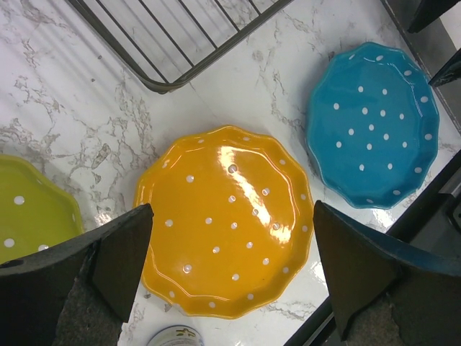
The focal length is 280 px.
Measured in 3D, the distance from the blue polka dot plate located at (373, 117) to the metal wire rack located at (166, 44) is 257 mm.
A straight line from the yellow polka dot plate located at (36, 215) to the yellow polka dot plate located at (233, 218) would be 181 mm long.
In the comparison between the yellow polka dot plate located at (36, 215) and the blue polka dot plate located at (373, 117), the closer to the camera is the yellow polka dot plate.
